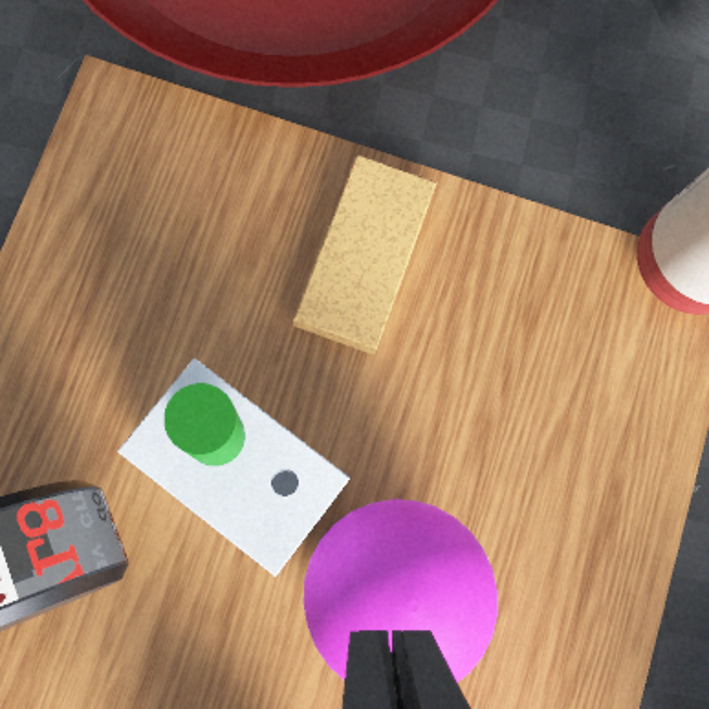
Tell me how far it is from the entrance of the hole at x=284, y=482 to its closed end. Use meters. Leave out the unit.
0.011
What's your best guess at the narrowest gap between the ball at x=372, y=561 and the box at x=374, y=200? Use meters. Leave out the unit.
0.061
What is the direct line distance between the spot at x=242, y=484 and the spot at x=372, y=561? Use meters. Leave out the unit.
0.047
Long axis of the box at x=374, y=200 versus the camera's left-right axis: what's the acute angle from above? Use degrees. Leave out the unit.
70
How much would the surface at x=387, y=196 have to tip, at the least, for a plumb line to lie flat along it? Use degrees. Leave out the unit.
90
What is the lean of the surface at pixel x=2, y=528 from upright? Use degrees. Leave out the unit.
60
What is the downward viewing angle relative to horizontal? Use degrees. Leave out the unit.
77
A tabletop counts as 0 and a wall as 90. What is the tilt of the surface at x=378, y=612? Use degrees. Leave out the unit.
21
